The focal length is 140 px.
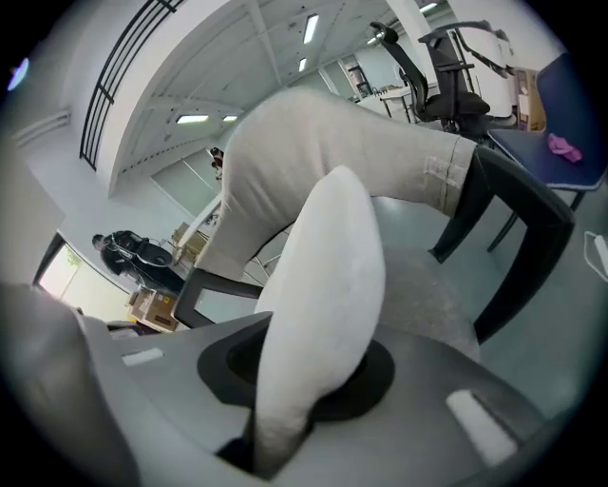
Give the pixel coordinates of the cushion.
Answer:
[323,286]

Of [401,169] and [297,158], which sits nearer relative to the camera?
[401,169]

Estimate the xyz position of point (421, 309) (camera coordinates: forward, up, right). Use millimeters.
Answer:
(164, -103, 176)

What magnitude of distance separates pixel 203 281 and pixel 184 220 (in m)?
4.030

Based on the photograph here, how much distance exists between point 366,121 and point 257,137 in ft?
0.705

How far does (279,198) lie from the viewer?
327mm

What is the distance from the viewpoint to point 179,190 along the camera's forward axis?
317.4 cm

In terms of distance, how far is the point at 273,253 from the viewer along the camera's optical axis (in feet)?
4.197

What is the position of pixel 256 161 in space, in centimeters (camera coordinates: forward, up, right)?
(28.5, 17.3, -10.0)

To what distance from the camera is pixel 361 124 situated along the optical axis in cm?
17.2

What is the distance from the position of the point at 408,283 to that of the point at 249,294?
35.4 centimetres

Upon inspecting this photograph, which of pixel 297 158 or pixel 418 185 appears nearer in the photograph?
pixel 418 185

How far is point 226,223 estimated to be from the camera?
300mm

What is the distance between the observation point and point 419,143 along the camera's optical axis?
0.123 meters

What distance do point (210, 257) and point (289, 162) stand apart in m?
0.265

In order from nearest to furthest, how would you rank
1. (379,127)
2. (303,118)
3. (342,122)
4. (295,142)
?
(379,127) < (342,122) < (303,118) < (295,142)

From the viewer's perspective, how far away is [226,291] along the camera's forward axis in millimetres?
300

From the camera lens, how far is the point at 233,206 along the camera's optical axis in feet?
0.999
